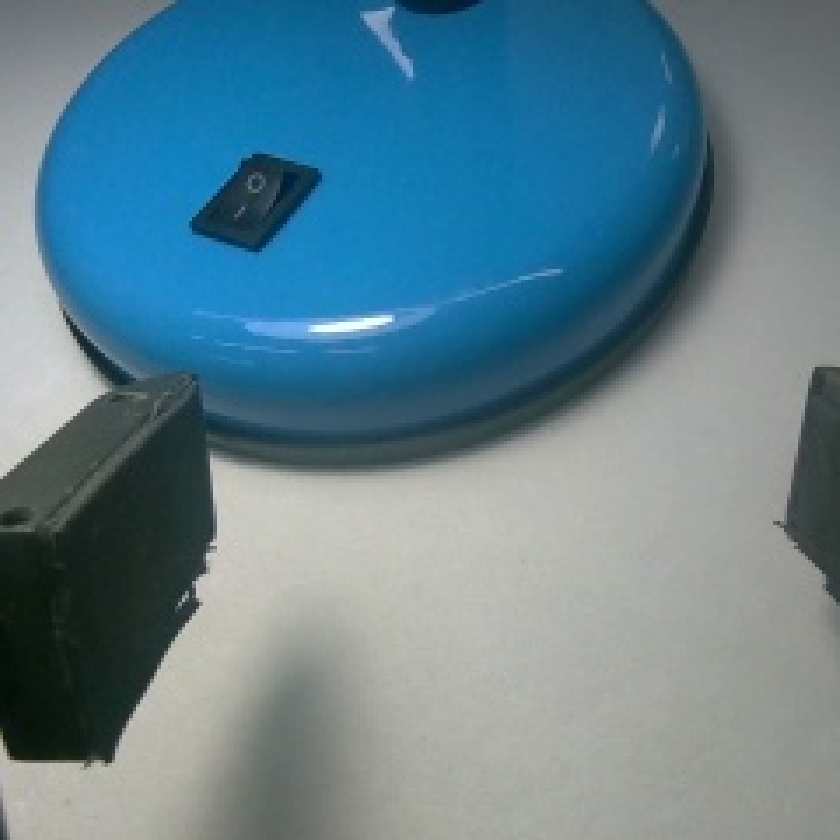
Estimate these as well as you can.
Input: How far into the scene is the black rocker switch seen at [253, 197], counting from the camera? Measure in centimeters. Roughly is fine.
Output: 14
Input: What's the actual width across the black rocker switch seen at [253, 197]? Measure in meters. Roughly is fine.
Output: 0.02
